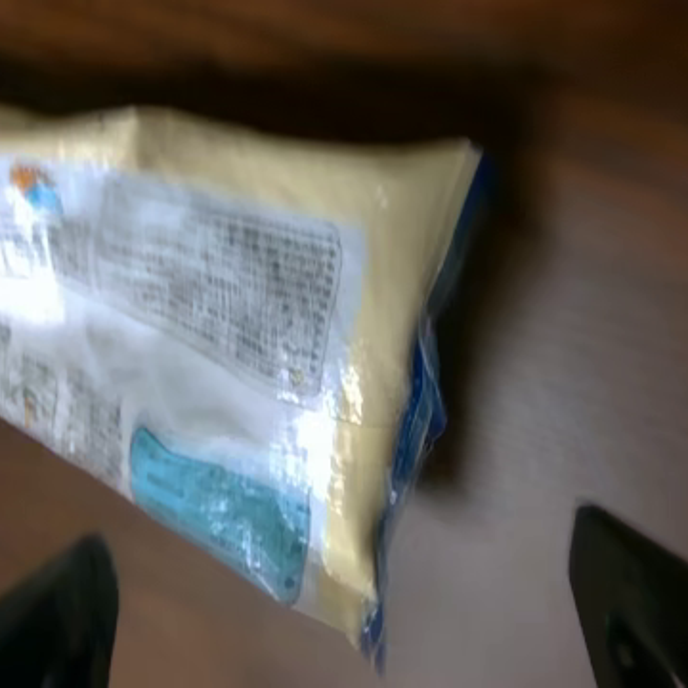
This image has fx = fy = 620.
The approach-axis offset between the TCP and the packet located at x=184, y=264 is 0.085 m.
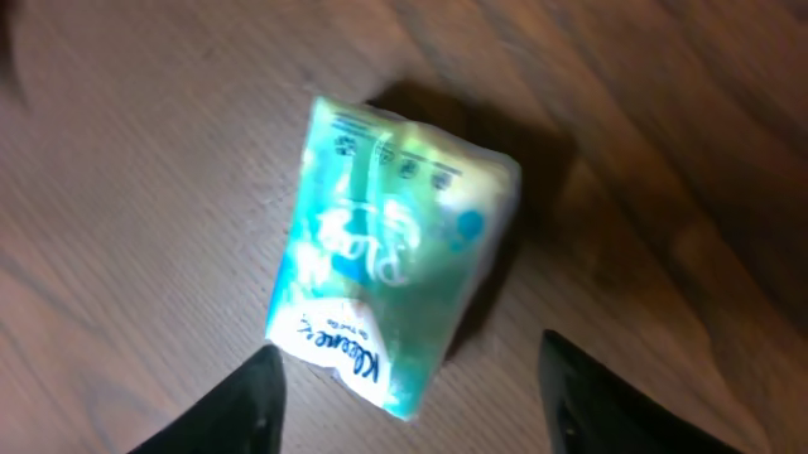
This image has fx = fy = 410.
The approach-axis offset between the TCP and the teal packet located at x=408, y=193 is 0.009 m.
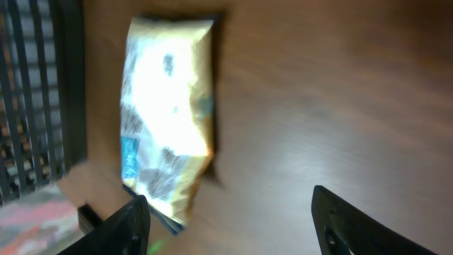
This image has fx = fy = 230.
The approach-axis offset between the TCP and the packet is 0.157 m.
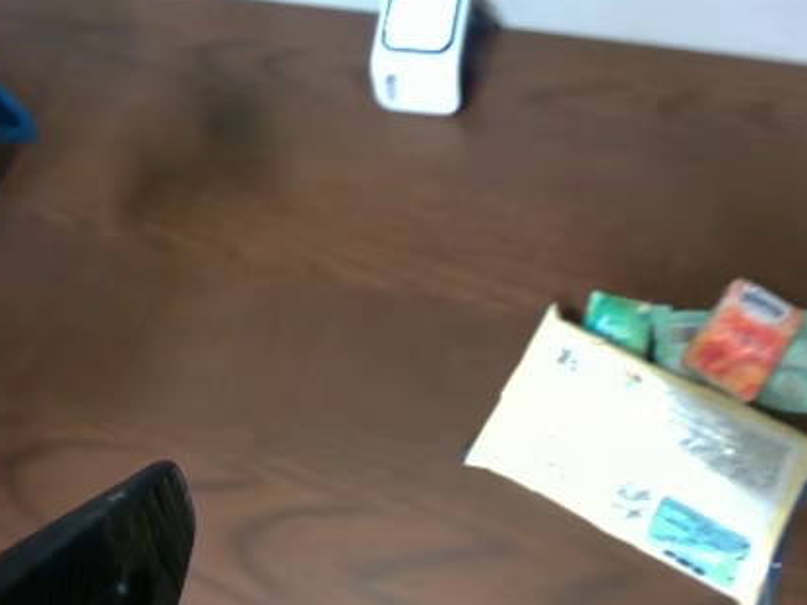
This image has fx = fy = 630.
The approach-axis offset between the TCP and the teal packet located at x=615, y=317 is 0.365 m.
